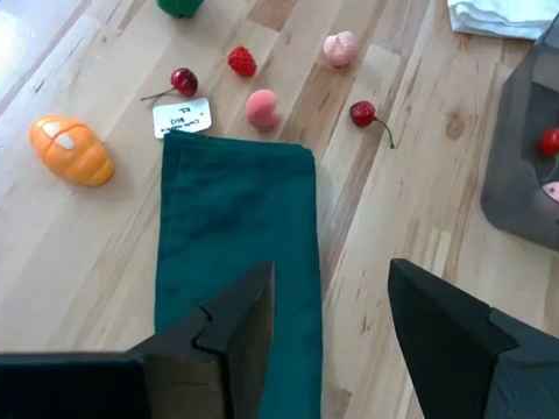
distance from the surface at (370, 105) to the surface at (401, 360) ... 22.3 centimetres
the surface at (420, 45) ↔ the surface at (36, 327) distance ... 43.2 centimetres
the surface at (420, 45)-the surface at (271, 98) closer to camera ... The surface at (271, 98)
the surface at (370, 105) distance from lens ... 34.5 centimetres
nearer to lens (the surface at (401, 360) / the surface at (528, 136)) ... The surface at (401, 360)
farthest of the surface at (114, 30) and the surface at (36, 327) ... The surface at (114, 30)
